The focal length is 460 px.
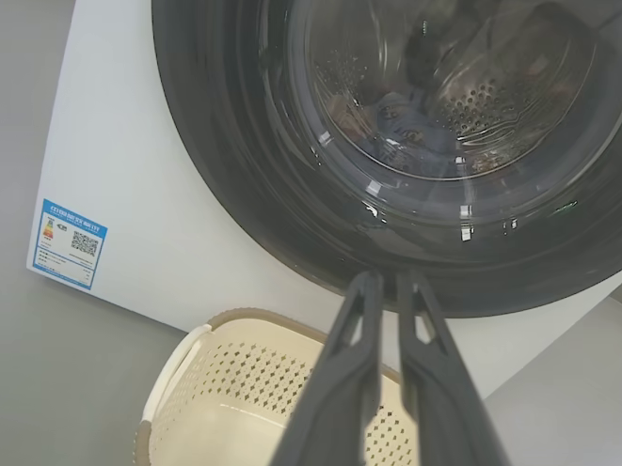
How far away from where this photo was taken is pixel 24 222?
63.4 centimetres

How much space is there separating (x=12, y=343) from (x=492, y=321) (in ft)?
1.659

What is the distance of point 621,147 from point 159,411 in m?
0.443

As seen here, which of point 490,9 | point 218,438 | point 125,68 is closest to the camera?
point 490,9

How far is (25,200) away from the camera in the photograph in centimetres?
65.7

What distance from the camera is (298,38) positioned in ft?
1.245

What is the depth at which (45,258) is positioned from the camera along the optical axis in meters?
0.564

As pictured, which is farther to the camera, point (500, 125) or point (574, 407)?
point (574, 407)

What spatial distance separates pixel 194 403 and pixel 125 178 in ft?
0.826

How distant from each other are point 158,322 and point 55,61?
22.06 inches

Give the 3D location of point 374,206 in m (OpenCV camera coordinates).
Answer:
(0.060, -0.025, 0.430)

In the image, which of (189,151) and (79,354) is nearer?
(189,151)

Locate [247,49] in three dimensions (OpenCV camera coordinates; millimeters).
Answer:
(-50, -146, 369)

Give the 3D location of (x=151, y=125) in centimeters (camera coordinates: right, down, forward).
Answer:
(-13.9, -9.7, 43.4)

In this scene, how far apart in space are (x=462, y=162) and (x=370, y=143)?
3.53 inches

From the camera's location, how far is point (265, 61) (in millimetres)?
379

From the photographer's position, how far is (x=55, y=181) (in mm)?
496

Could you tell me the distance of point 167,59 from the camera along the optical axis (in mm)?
369

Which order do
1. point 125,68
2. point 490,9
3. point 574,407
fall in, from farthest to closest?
1. point 574,407
2. point 125,68
3. point 490,9

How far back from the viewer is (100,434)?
497 mm

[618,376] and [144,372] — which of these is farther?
[618,376]

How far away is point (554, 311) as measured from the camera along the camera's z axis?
483 millimetres

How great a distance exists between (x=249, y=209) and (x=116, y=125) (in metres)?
0.144
